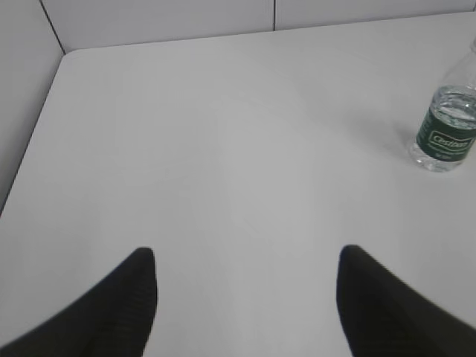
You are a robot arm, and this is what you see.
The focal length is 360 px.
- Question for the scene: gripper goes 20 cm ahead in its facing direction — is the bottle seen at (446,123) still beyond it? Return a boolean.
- True
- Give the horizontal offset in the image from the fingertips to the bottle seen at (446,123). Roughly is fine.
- Right by 22 cm.
